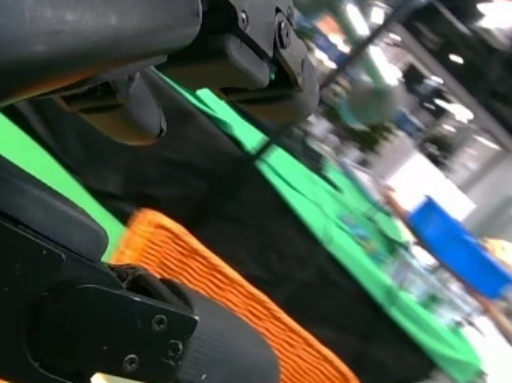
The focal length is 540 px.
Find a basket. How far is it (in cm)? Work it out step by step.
Pixel: (445, 236)
Edges: (415, 210), (502, 290)
Apparent size = √((502 − 415)² + (290 − 210)²) = 118 px
Real size ≈ 23.4 cm
Depth = focal length × real size / apparent size = 540 × 23.4 / 118 = 107.1 cm
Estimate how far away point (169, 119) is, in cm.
96.2
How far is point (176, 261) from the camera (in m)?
0.529
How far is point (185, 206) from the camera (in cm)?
100.5
